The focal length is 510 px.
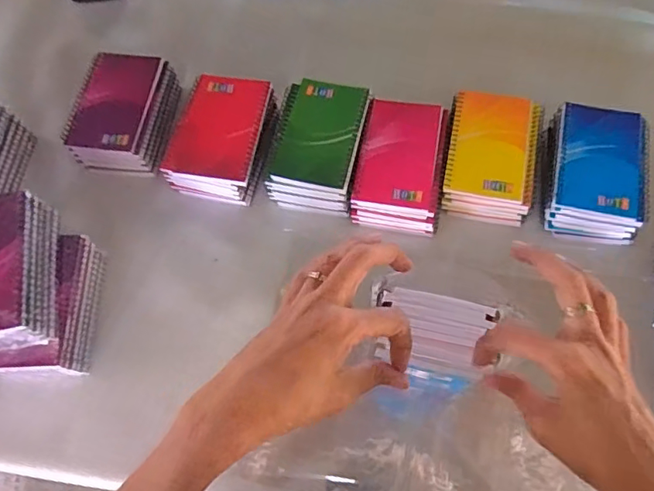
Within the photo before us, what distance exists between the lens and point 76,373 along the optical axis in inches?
19.83

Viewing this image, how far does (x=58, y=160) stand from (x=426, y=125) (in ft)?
1.374

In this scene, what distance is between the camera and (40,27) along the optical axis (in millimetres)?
661

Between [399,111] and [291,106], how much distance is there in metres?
0.119

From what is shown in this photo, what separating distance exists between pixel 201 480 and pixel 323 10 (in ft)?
1.935

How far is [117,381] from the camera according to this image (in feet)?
1.703

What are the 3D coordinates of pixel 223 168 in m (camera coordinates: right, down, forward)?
(-0.101, -0.075, 0.502)

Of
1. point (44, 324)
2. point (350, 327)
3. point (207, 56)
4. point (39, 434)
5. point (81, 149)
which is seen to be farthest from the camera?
point (207, 56)

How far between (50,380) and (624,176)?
609 millimetres

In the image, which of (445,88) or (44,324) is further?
(445,88)

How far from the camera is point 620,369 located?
0.989 feet

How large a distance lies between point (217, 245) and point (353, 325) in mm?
290

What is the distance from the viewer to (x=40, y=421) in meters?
0.506

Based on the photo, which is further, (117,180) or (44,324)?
(117,180)

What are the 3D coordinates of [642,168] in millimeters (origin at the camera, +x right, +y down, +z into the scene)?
(325, -79, 519)

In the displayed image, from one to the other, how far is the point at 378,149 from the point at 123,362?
341 mm

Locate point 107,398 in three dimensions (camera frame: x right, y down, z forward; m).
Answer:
(-0.217, 0.151, 0.514)

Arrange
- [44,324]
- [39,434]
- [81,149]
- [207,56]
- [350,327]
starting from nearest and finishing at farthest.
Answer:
[350,327] → [44,324] → [39,434] → [81,149] → [207,56]

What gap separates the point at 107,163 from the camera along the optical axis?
0.577 m

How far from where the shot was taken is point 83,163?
1.927ft

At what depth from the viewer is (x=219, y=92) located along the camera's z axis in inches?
22.33

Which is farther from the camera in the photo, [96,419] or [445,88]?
[445,88]

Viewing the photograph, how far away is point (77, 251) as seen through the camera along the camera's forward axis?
50.7 centimetres
